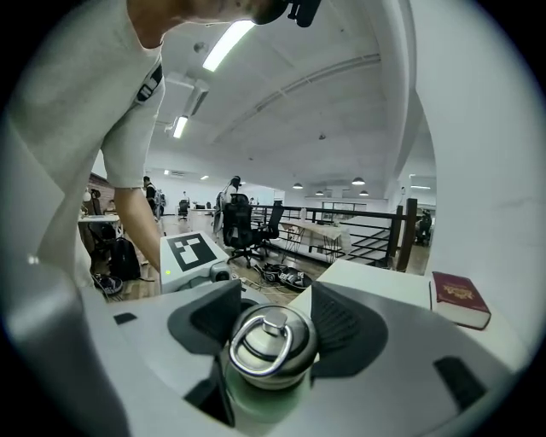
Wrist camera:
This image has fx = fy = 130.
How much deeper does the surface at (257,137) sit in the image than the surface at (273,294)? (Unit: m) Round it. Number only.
2.7
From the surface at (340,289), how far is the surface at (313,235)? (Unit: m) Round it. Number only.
2.2
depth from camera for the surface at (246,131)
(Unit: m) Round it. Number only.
3.7
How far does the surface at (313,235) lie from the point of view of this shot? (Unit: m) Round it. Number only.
2.1
